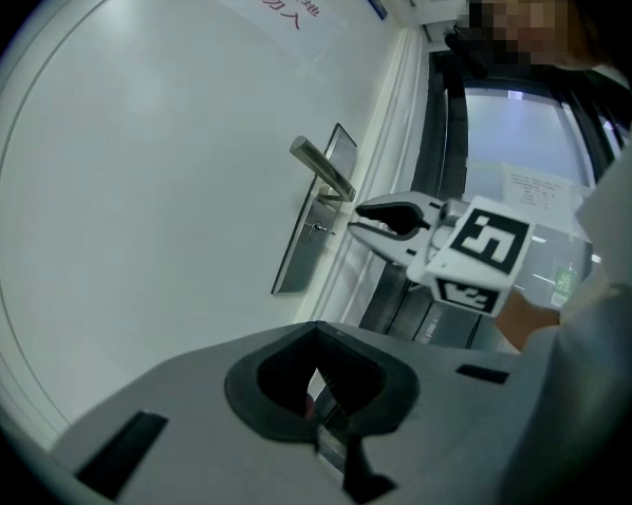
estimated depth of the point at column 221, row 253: 0.186 m
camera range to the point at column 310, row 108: 0.200 m
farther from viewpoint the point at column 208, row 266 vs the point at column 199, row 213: The point at column 208, row 266
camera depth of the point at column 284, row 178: 0.215 m
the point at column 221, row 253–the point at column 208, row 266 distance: 0.024 m
